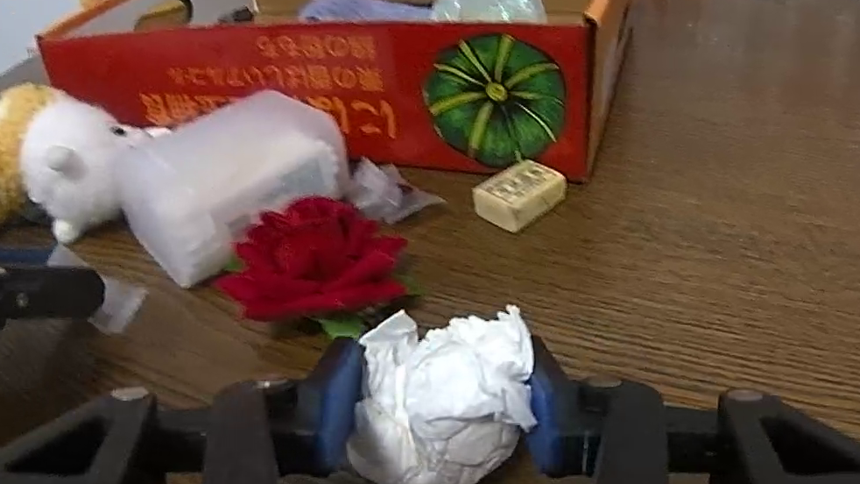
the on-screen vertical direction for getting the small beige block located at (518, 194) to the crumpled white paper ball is down
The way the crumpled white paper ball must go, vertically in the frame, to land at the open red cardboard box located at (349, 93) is up.
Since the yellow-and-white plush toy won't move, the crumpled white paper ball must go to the left in the image to meet it.
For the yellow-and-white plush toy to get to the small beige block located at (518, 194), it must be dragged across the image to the right.
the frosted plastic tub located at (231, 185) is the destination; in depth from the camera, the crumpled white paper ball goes farther
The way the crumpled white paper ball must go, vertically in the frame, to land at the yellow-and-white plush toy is up.
